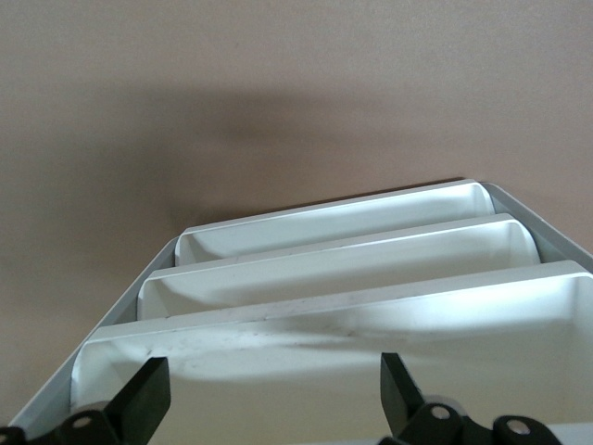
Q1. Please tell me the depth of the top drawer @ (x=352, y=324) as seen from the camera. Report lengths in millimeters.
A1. Estimated at 172 mm.

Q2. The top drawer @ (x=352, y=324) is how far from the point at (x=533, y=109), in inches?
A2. Estimated: 8.7 in.

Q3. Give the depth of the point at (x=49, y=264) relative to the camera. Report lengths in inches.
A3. Its depth is about 14.0 in.

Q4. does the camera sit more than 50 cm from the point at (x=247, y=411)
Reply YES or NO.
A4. NO.

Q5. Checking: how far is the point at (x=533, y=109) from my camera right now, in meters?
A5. About 0.266 m from the camera.

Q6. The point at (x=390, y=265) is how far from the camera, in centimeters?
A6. It's roughly 23.0 cm from the lens.

